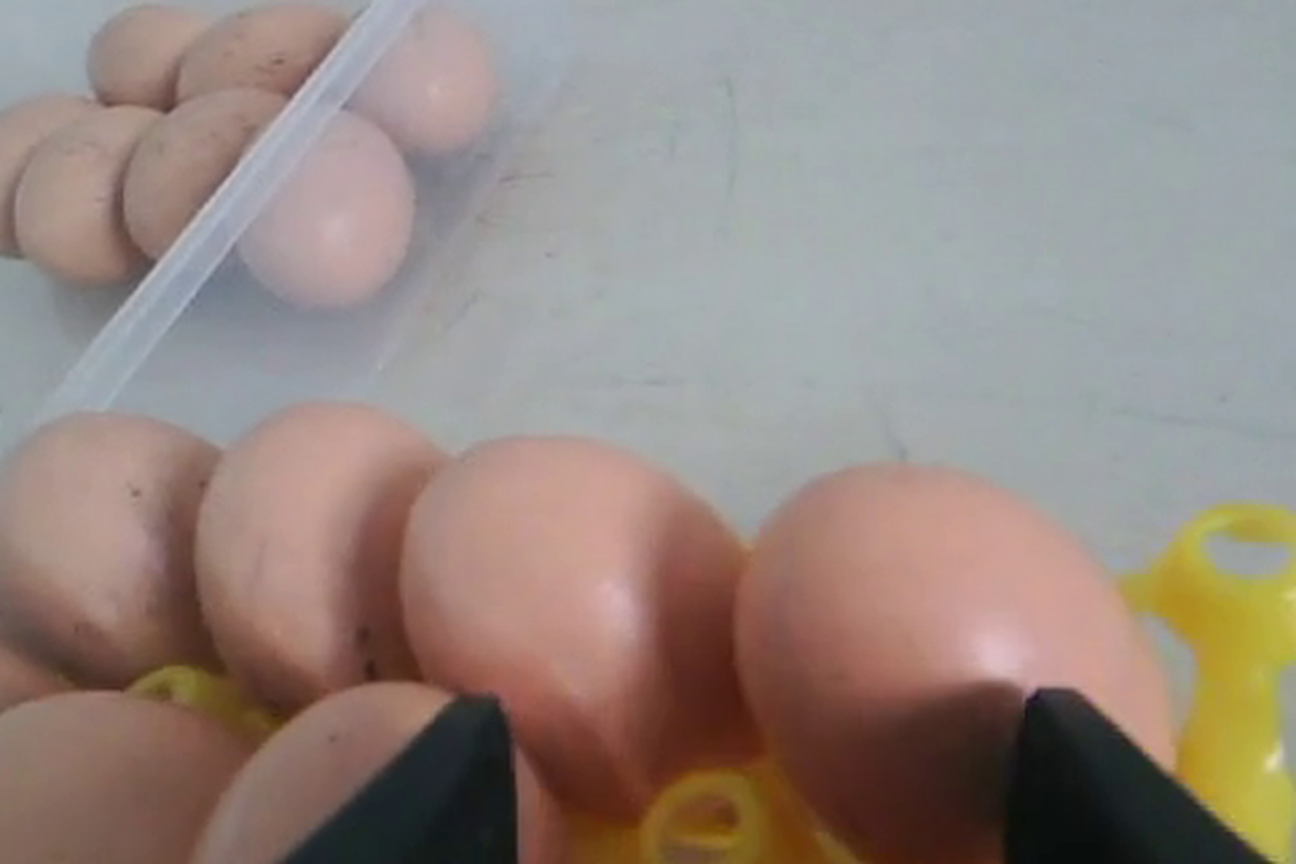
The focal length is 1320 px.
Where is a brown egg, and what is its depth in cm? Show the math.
Pixel: (910, 602)
Edges: (793, 780), (1081, 547)
Size in pixels = sqrt((1081 - 793)^2 + (780 - 547)^2) = 370 px
Actual size ≈ 4.0 cm
Depth = focal length * actual size / size in pixels = 1320 * 4.0 / 370 = 14.3 cm
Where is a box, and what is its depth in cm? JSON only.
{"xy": [194, 347], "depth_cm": 29.3}
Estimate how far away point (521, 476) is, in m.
0.172
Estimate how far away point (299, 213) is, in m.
0.315
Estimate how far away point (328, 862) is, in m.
0.087
